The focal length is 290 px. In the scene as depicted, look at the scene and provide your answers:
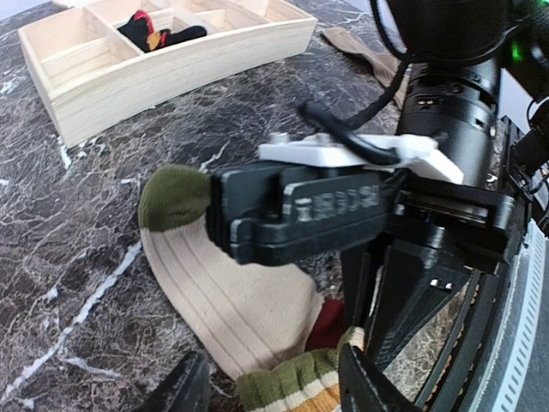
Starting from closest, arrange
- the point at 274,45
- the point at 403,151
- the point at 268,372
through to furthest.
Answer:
the point at 403,151 < the point at 268,372 < the point at 274,45

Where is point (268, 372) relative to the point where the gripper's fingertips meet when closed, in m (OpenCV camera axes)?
(-0.002, 0.030, 0.041)

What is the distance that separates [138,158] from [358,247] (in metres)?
0.170

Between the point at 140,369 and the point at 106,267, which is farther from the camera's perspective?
the point at 106,267

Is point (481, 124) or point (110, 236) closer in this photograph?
point (481, 124)

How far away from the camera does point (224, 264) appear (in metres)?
0.176

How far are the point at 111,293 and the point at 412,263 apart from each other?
0.161m

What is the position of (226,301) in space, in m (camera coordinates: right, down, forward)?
(-0.024, 0.056, 0.167)

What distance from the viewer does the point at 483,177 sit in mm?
110

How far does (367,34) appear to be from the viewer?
473 mm

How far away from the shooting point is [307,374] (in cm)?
12.8

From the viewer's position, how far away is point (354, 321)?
13.4cm

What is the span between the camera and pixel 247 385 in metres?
0.127

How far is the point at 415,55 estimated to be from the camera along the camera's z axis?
11.0cm

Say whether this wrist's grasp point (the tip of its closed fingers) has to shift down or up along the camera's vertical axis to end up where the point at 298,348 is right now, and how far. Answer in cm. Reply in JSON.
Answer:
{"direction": "down", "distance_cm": 3.1}

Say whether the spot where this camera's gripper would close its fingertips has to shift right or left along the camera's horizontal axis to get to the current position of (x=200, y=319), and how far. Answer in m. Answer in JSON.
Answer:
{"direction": "left", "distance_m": 0.041}

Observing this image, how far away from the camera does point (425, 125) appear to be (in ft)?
0.379

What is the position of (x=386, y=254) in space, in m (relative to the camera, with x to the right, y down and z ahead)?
(0.050, 0.020, 0.116)

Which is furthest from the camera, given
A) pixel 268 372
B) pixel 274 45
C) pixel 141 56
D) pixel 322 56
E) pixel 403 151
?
pixel 322 56

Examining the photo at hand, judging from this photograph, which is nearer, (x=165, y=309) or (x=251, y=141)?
(x=165, y=309)

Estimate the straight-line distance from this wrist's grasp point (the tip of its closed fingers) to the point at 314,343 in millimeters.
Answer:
84

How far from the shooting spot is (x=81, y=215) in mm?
173

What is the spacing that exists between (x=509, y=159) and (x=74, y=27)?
63.6cm

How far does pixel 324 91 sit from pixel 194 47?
0.523 ft

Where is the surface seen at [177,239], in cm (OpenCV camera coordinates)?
(-5.6, 2.0, 17.7)

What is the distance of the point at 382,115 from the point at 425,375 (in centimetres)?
27.9

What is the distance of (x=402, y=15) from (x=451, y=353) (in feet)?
0.774
